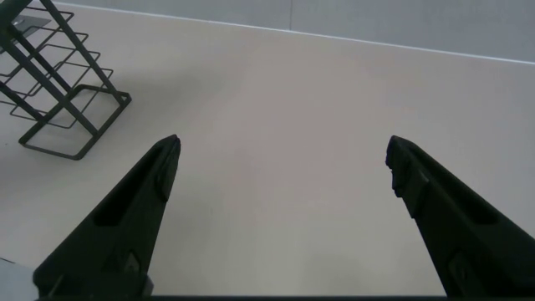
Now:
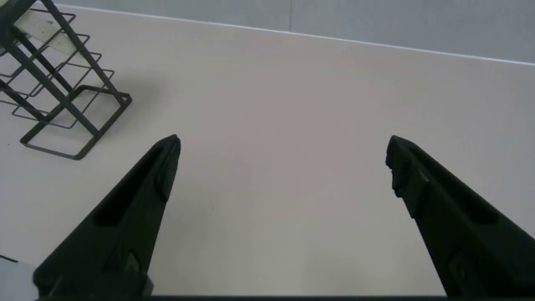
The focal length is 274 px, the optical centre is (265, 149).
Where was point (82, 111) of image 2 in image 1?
[81, 111]
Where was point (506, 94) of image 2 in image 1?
[508, 92]
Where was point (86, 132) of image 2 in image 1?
[85, 132]
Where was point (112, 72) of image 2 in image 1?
[111, 71]
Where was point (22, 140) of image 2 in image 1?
[20, 141]
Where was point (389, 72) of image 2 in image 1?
[390, 70]
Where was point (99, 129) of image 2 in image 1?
[98, 128]
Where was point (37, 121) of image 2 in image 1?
[35, 121]
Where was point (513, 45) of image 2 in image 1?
[515, 43]
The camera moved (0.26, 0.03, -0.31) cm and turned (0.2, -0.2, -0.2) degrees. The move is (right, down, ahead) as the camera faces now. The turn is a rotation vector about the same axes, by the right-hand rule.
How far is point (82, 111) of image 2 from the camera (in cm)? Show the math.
In image 1: (81, 111)
Lens distortion: small
Corrected for the turn = (81, 111) rotated by (-0.2, 0.2, 0.2) degrees = (83, 111)
Shift in x = 83 − 82 = 1 px, too small to triangulate
Depth by eye ≈ 47.1 cm
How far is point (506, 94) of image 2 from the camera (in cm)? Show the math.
In image 1: (508, 92)
Lens distortion: small
Corrected for the turn = (508, 92) rotated by (-0.2, 0.2, 0.2) degrees = (510, 94)
Shift in x = 510 − 506 = 4 px, too small to triangulate
Depth by eye ≈ 47.1 cm
